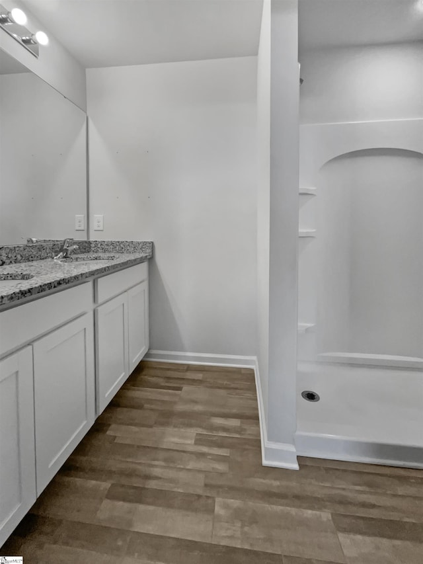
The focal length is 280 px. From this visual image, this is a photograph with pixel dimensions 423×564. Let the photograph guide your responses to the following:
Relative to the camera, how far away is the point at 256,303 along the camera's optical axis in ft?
7.21

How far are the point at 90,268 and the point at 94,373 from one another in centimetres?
53

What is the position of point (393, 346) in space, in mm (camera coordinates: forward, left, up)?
(2061, -1321, -465)

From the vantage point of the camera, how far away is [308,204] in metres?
2.02

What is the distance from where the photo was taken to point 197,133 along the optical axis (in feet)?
7.07

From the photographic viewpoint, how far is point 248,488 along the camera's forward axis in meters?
1.15

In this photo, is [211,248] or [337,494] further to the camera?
[211,248]

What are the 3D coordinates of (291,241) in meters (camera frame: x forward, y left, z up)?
(1.25, -0.35, 0.18)

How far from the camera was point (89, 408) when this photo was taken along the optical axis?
1375 millimetres

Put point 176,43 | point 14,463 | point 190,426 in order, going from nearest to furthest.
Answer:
point 14,463
point 190,426
point 176,43

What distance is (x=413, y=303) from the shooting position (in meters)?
2.02

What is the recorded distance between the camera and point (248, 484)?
117cm

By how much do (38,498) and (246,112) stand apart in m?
2.49

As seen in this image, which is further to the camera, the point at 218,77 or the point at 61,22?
the point at 218,77

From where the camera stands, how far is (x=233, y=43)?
1.94 metres

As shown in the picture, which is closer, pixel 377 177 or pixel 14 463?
pixel 14 463

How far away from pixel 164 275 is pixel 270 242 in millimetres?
1219

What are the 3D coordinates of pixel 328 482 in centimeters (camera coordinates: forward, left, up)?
(119, -49, -84)

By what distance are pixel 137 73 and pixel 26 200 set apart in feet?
4.31

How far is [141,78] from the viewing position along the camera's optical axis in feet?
7.16

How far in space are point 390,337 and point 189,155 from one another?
201 centimetres

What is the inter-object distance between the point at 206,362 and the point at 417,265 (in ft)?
5.55

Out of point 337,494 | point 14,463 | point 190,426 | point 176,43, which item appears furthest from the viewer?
point 176,43
